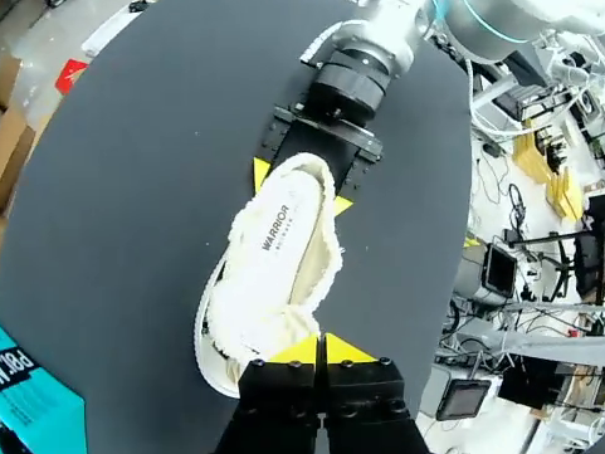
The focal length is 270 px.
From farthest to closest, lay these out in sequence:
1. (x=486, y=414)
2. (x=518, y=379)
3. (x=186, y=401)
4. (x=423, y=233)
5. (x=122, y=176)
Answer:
(x=486, y=414)
(x=518, y=379)
(x=423, y=233)
(x=122, y=176)
(x=186, y=401)

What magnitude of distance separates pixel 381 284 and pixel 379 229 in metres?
0.071

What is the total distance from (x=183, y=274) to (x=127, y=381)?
0.520 feet

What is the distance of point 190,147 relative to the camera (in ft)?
0.968

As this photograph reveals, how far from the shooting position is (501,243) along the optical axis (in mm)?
1404

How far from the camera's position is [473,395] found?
2.532ft

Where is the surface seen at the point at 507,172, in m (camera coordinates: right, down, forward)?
(1.533, -0.437, 1.545)

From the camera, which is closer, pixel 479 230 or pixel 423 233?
pixel 423 233

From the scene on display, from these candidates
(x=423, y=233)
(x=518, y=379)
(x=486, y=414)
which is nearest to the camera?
(x=423, y=233)

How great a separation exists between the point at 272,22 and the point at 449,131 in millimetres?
369

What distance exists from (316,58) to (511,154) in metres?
2.033

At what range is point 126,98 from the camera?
284mm

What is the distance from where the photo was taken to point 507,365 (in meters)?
0.871

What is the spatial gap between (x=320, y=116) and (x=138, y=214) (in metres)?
0.234

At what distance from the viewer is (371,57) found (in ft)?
0.761

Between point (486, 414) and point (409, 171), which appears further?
point (486, 414)

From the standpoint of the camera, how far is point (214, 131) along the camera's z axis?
0.305 m

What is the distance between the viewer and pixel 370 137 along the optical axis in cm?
27.0

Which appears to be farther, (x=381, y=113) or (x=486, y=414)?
(x=486, y=414)

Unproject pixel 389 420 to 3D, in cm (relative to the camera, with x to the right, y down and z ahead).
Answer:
(2.4, 5.5, 5.8)

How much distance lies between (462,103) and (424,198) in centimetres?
26.6

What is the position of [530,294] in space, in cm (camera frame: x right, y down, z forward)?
(105.0, 30.5, 86.8)

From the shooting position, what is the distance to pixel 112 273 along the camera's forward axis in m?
0.249
